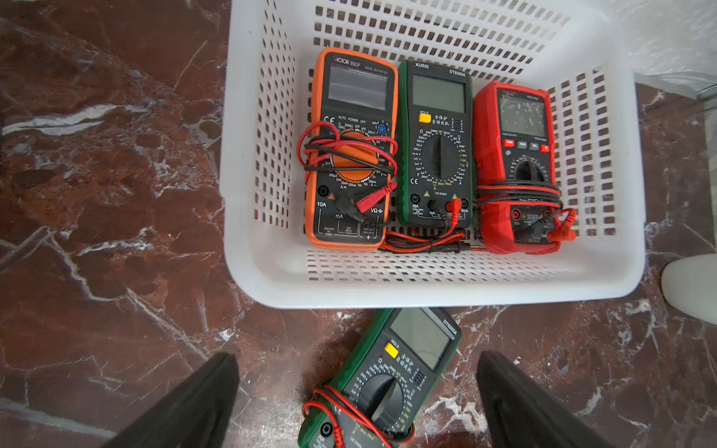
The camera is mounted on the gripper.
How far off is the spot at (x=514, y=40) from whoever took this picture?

Roughly 266 mm.

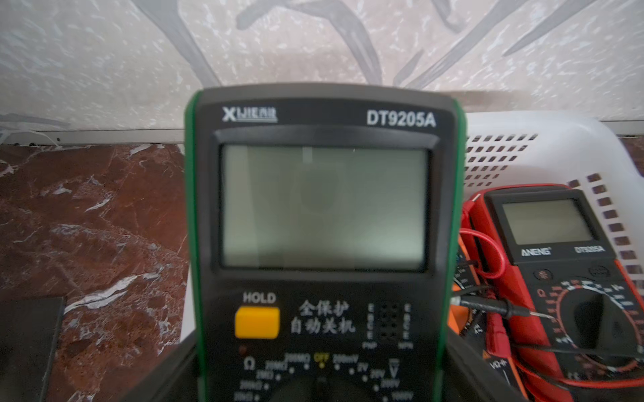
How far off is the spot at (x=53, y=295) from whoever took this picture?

Roughly 262 mm.

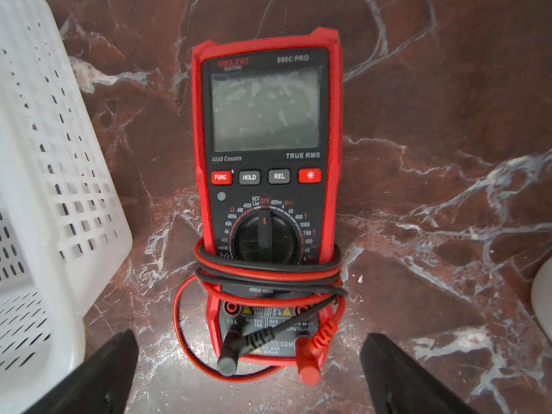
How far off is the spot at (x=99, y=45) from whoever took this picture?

Roughly 168 mm.

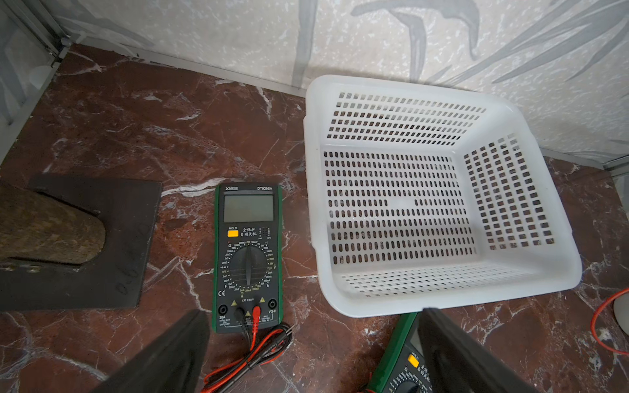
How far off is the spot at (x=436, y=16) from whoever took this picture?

Roughly 303 mm.

